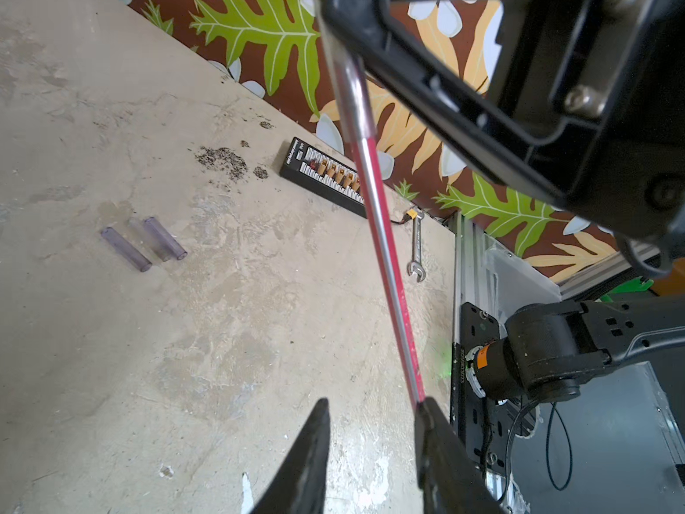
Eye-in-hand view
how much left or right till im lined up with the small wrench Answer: Right 5.8 cm
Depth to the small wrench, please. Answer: ~44.5 cm
